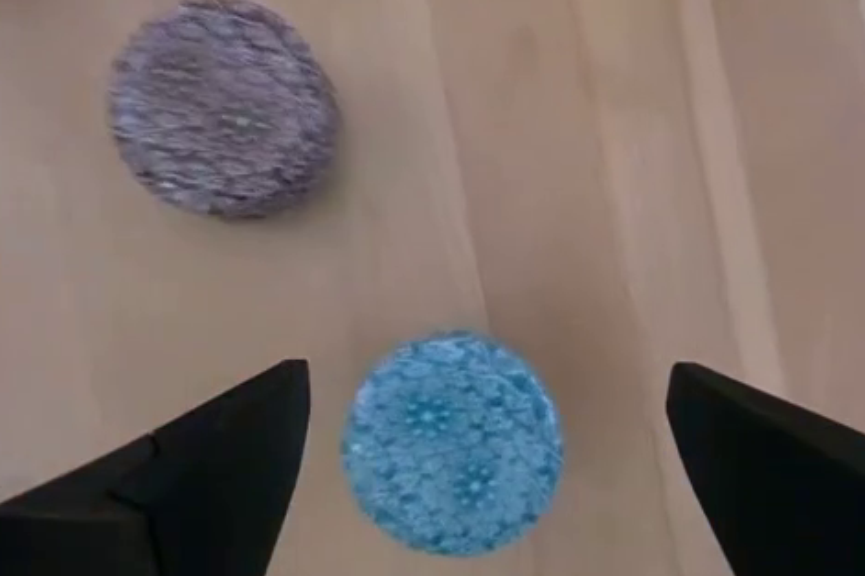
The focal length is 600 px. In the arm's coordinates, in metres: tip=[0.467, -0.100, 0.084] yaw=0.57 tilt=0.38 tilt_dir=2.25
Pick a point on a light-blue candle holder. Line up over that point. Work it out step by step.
Light-blue candle holder: pixel (452, 441)
Going straight down, the gripper lands at: (487, 358)
Error right in the image ≈ -0.010 m
Error up in the image ≈ -0.022 m
Image right, in the arm's axes = (cos(yaw), sin(yaw)) = (cos(0.57), sin(0.57)) = (0.842, 0.540)
Image up, in the arm's axes = (-sin(yaw), cos(yaw)) = (-0.540, 0.842)
Move = error right × image right + error up × image up = -0.010 × (0.842, 0.540) + (-0.022) × (-0.540, 0.842) = (0.003, -0.024) m
Goal = tip + move = (0.467, -0.100) + (0.003, -0.024) = (0.470, -0.124) m
Distance to move = √(0.003² + (-0.024)²) = 0.024 m
Lined up already (within 0.02 m)? 0.024 ≥ 0.02, so no
